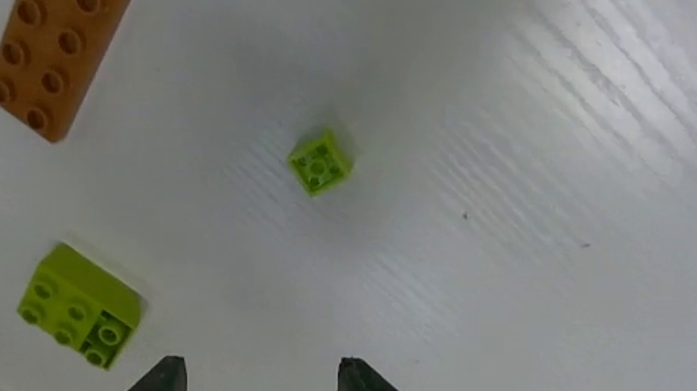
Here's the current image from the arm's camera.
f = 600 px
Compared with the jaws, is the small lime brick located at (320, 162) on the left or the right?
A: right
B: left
A
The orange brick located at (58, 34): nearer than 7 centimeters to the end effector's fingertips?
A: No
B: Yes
A
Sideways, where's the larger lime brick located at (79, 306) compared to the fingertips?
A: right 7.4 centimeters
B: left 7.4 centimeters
B
